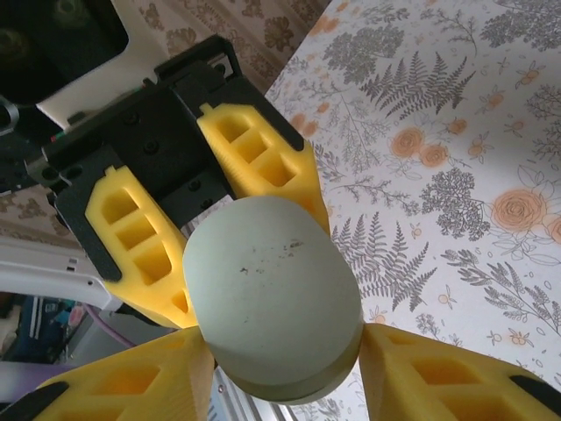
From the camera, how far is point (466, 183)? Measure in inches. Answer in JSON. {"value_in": 14}
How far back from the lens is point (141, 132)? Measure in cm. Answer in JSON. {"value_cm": 14}
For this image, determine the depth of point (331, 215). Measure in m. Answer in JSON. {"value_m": 0.45}
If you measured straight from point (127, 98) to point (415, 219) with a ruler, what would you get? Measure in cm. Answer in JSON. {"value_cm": 32}
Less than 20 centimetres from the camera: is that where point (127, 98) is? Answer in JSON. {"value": true}
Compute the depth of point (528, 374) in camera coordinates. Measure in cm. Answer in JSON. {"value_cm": 6}
